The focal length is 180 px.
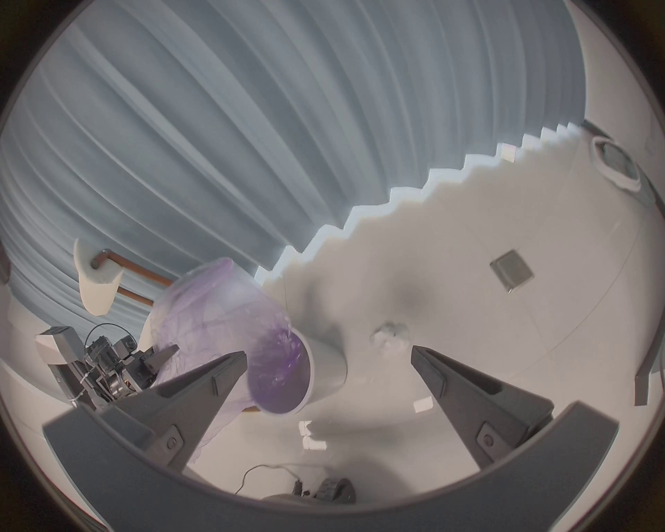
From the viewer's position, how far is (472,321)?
1.382ft

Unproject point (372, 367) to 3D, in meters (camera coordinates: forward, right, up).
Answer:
(0.505, 0.128, -0.311)

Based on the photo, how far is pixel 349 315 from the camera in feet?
2.050

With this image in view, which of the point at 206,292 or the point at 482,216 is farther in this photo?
the point at 482,216

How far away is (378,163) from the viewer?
23.49 inches

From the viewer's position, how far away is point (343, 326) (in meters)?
0.616

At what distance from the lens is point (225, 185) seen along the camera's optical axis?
50.3cm

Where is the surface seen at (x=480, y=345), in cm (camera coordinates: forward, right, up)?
(38.1, 41.1, -21.4)

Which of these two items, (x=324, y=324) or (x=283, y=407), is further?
(x=324, y=324)

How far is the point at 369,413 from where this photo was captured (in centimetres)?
43.8

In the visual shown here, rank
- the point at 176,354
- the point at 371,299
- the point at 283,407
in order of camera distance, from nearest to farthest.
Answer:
1. the point at 176,354
2. the point at 283,407
3. the point at 371,299

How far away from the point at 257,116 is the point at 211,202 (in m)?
0.366

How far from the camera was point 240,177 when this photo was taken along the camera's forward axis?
0.522m

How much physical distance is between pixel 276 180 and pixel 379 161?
39.2 cm

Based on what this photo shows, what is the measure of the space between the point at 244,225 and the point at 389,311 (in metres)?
0.669

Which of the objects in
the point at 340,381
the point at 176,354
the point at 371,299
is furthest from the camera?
the point at 371,299

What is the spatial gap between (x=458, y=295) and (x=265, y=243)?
0.807m

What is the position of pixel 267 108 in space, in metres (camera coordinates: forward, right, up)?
(0.375, -0.173, 0.433)

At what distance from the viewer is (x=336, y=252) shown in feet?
2.587

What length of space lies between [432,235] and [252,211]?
2.173 ft

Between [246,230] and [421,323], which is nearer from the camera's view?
[421,323]

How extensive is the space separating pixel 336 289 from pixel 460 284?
44.3 cm

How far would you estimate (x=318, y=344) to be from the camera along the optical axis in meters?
0.458
